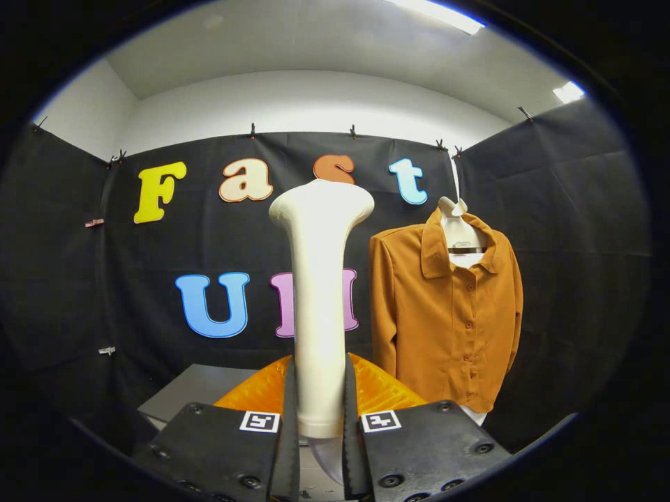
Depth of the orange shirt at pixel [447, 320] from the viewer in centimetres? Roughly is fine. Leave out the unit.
42

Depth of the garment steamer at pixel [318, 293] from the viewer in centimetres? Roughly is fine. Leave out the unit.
13

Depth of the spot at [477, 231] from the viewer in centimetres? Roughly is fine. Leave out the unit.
49

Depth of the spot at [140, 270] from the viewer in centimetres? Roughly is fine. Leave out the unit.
70

